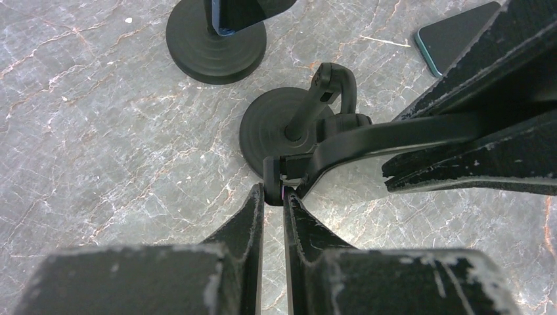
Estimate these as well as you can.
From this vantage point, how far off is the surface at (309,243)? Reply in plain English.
Close to 3.1 inches.

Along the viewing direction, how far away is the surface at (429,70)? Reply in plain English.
That's 14.3 inches.

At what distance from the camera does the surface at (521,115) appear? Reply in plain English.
Looks like 2.7 inches.

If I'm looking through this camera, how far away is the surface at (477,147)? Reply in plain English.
Roughly 2.6 inches.

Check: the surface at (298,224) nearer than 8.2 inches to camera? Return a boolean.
true

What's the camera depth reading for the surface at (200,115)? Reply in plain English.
12.3 inches.

